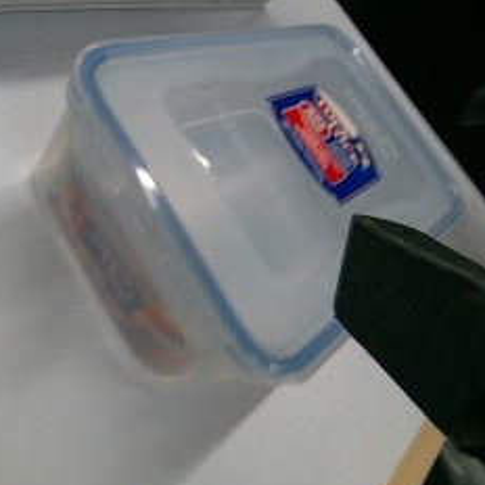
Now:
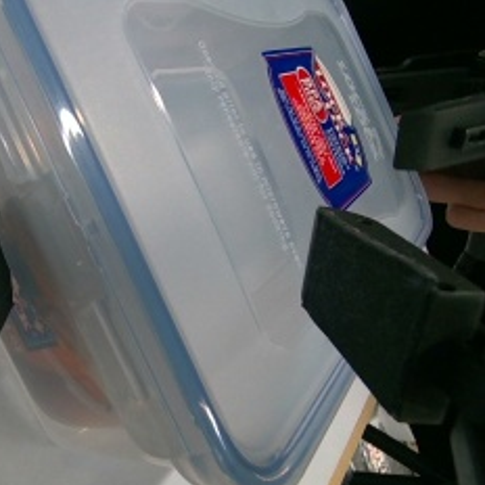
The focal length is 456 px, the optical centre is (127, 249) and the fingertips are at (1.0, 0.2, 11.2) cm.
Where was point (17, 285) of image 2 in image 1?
[116, 269]
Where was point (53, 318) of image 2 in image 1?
[139, 286]
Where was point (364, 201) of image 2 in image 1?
[373, 192]
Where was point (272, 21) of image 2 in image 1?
[277, 74]
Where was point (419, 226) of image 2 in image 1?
[446, 212]
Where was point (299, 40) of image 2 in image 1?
[303, 81]
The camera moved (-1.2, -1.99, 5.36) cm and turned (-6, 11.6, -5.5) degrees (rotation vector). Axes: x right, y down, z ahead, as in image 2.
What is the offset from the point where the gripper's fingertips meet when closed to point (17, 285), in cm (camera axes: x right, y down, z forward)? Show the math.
Match in image 1: (116, 269)
Lens distortion: small
Without the rotation = (116, 269) rotated by (6, -11.6, 5.5) degrees = (22, 215)
Shift in y = 215 - 285 = -70 px
Pixels from centre = 215 - 249 = -34 px
Depth = (focal length × move down - pixels from centre × move ahead) / shift = (456 × (-1.99) - (-34) × 5.36) / (-70) = (-907.44 - (-182.24)) / (-70) = -725.2 / (-70) = 10.4 cm
Right of the camera = (x - centre x) × depth / focal length = (17 - 127) × 10.4 / 456 = -2.5 cm
Down from the camera = (y - centre y) × depth / focal length = (285 - 249) × 10.4 / 456 = 0.8 cm
Offset = (right, down, depth) - fingertips = (-2.5, 0.8, 10.4) - (1.0, 0.2, 11.2) = (-3.5, 0.6, -0.8) cm
Between the fingers? maybe
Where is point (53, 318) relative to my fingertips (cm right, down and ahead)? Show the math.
Match in image 1: (139, 286)
Lens distortion: small
Without the rotation = (139, 286) rotated by (6, -11.6, 5.5) degrees = (45, 235)
Shift in y = 235 - 318 = -83 px
Pixels from centre = 235 - 249 = -14 px
Depth = (focal length × move down - pixels from centre × move ahead) / shift = (456 × (-1.99) - (-14) × 5.36) / (-83) = (-907.44 - (-75.04)) / (-83) = -832.4 / (-83) = 10.0 cm
Right of the camera = (x - centre x) × depth / focal length = (53 - 127) × 10.0 / 456 = -1.6 cm
Down from the camera = (y - centre y) × depth / focal length = (318 - 249) × 10.0 / 456 = 1.5 cm
Offset = (right, down, depth) - fingertips = (-1.6, 1.5, 10.0) - (1.0, 0.2, 11.2) = (-2.6, 1.3, -1.2) cm
Between the fingers? maybe
